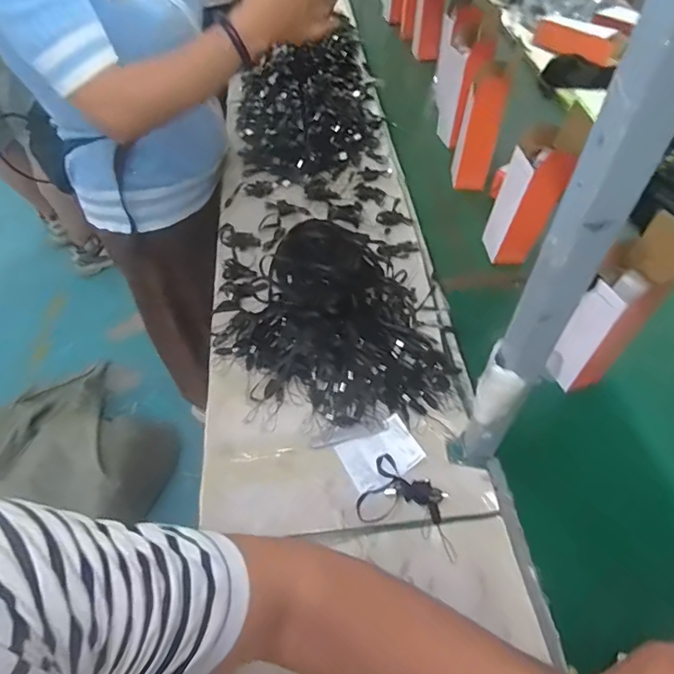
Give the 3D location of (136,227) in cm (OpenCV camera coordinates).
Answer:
(-34.5, -18.8, 82.8)

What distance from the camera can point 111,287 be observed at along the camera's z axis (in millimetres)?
1636

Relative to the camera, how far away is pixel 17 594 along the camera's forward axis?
20.1cm

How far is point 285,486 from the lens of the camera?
22.41 inches

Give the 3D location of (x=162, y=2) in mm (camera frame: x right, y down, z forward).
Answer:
(-239, -457, 658)

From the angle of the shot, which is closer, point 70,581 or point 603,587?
point 70,581

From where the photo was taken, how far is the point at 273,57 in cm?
108.8

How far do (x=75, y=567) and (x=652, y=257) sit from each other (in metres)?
0.578

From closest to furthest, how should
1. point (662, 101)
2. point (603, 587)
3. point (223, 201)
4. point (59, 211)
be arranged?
1. point (662, 101)
2. point (603, 587)
3. point (223, 201)
4. point (59, 211)

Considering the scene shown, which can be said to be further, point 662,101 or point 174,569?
point 174,569

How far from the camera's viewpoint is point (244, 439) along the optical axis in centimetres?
59.7

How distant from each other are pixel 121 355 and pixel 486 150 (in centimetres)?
120.5

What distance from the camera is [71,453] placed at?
1.119 meters

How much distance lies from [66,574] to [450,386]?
487mm

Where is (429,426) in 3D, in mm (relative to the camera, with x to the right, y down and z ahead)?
(115, 111, 596)

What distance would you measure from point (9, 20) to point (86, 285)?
3.851 ft

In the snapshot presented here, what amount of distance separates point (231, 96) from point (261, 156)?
0.285m

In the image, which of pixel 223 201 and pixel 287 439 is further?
pixel 223 201

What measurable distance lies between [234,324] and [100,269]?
1355mm

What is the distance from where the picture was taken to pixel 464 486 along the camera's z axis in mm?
550

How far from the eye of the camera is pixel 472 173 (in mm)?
882

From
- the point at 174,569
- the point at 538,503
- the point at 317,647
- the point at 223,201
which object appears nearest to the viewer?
the point at 174,569

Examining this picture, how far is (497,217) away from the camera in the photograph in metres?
0.759
